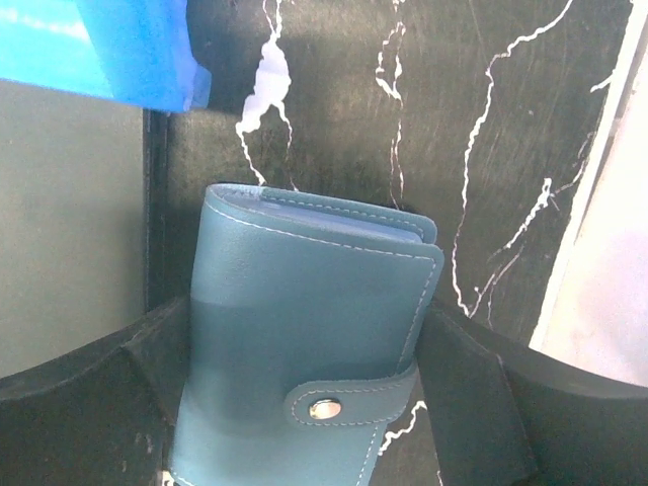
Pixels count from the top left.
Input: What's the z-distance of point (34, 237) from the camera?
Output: Close to 11.4 centimeters.
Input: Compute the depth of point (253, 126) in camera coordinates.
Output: I'd estimate 13.6 centimeters.
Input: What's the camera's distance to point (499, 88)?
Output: 14.2 centimeters.
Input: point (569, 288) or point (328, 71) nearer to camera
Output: Point (328, 71) is closest.
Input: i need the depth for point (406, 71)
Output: Approximately 13.7 centimeters.
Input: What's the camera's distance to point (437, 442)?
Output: It's roughly 12.1 centimeters from the lens.
